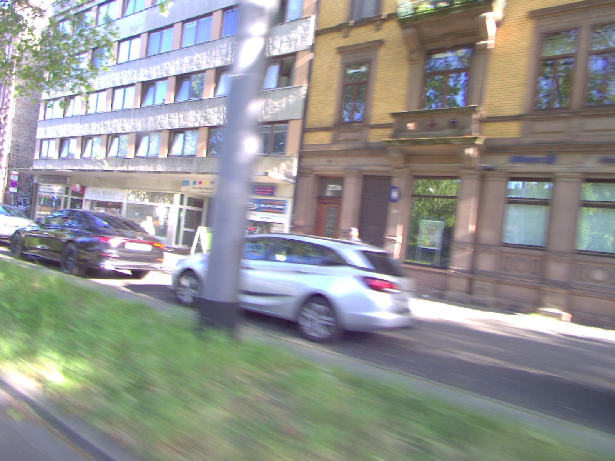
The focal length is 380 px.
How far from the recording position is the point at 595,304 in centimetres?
1017

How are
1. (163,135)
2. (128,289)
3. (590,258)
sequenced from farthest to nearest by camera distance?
(163,135)
(590,258)
(128,289)

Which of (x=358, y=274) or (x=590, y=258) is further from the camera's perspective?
(x=590, y=258)

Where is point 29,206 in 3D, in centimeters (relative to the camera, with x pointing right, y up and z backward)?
(-2362, 197, -3244)

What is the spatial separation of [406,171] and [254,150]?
9.35 meters

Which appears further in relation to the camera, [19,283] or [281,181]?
[281,181]

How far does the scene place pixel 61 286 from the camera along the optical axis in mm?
6423

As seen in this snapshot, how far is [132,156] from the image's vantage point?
21.6m

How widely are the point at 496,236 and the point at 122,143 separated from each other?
67.3ft

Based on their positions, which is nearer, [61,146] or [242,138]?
[242,138]

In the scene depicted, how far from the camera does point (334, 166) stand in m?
14.7

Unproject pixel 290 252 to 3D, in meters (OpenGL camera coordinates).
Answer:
(-0.28, -0.35, -6.30)

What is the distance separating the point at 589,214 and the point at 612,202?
2.03 ft

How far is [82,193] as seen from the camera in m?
24.2

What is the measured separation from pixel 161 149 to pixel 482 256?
16.4m

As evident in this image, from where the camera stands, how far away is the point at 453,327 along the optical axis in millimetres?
7923

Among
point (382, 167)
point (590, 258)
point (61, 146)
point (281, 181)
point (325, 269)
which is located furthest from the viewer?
point (61, 146)

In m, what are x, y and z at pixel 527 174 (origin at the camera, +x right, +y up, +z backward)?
(6.53, 1.59, -11.25)

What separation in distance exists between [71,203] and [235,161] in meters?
26.4

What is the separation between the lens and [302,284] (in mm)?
5518

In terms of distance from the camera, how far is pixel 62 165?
25.9 m

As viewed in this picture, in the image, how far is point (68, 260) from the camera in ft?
27.2

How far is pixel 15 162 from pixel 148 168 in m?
18.9
